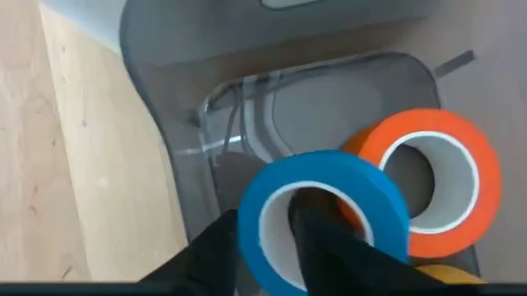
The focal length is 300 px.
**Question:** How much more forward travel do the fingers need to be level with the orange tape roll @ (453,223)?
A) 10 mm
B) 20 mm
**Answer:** A)

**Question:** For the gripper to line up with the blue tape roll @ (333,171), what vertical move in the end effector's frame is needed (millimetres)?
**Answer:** 19 mm up.

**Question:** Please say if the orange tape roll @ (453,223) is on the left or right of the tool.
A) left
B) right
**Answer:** B)

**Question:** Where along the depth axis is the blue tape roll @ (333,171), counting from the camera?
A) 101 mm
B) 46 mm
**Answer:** A)

